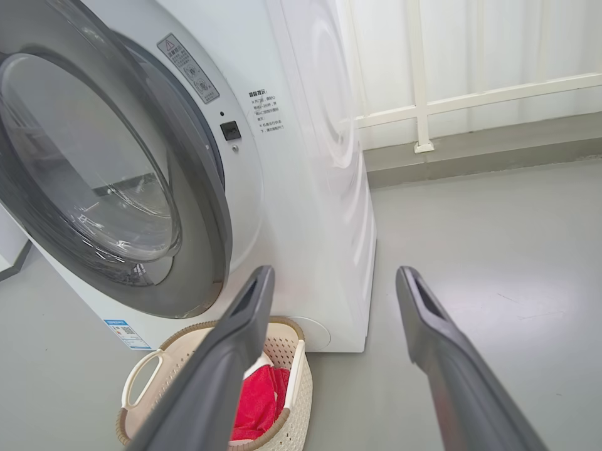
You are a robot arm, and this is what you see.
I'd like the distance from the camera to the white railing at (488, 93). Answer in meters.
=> about 1.15 m
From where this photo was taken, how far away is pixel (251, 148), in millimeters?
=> about 429 mm
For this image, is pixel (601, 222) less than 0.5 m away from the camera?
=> nope
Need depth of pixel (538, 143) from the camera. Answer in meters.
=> about 1.05 m
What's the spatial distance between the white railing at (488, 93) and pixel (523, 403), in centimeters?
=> about 111 cm
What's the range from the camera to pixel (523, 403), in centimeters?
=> about 45 cm
